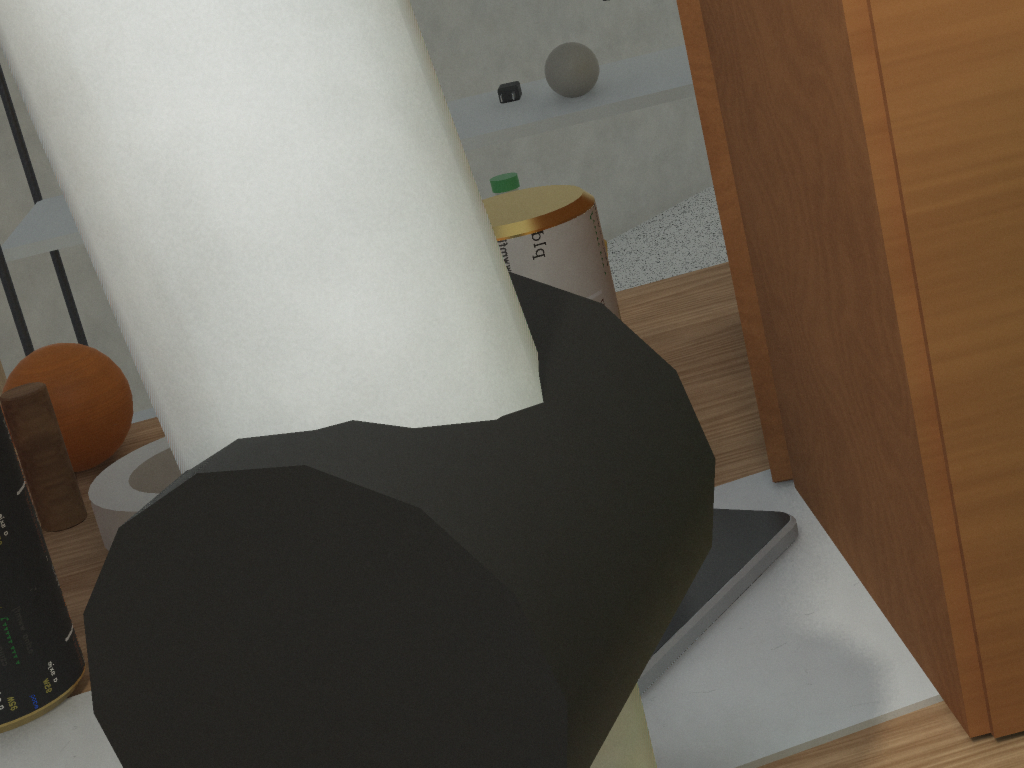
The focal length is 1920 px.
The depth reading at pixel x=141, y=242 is 37 centimetres.
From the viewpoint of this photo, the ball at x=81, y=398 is 96 centimetres away.
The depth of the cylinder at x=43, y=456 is 90 centimetres.
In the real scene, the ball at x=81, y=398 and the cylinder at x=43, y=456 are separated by 6 centimetres, point to point.
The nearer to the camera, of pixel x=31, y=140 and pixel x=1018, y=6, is pixel x=1018, y=6.
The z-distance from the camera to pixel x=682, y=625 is 64 centimetres.
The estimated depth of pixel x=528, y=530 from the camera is 37 centimetres.
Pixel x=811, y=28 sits 53 centimetres from the camera.
